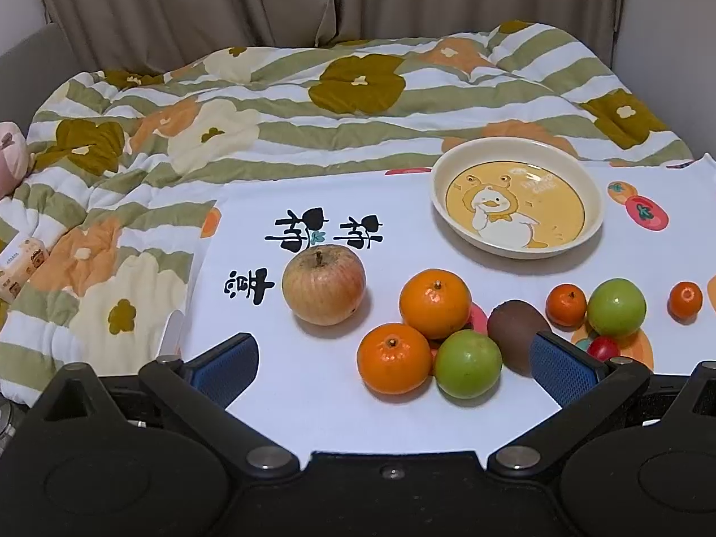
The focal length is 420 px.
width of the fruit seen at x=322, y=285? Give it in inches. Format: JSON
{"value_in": 2.8}
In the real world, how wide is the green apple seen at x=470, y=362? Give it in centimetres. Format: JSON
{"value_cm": 5.3}
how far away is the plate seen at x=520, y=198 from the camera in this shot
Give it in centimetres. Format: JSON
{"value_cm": 47.7}
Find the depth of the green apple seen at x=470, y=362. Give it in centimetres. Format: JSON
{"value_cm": 30.2}
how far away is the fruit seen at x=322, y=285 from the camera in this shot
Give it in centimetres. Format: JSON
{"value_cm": 34.0}
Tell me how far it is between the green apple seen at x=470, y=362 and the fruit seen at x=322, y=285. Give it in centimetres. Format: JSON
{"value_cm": 13.3}
